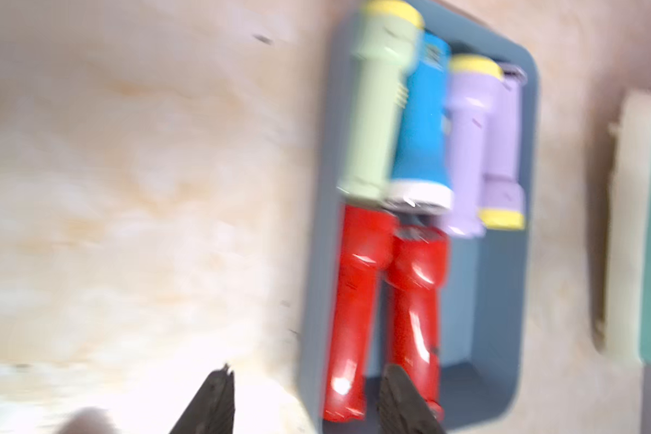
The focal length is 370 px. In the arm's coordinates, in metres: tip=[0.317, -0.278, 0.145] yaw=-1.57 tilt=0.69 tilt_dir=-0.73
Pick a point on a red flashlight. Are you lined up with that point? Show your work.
Red flashlight: at (368, 234)
Spot straight below the gripper: (189, 286)
Error right in the picture ≈ 0.093 m
Error up in the picture ≈ 0.027 m
Picture right, in the arm's axes = (cos(yaw), sin(yaw)) = (cos(-1.57), sin(-1.57)) = (0.001, -1.000)
Picture up, in the arm's axes = (-sin(yaw), cos(yaw)) = (1.000, 0.001)
Move = error right · picture right + error up · picture up = 0.093 · (0.001, -1.000) + 0.027 · (1.000, 0.001) = (0.027, -0.093) m
New position = tip + move = (0.317, -0.278) + (0.027, -0.093) = (0.344, -0.371) m
Length of the move = √(0.027² + (-0.093)²) = 0.097 m
Lined up (within 0.02 m)? 0.097 ≥ 0.02, so no
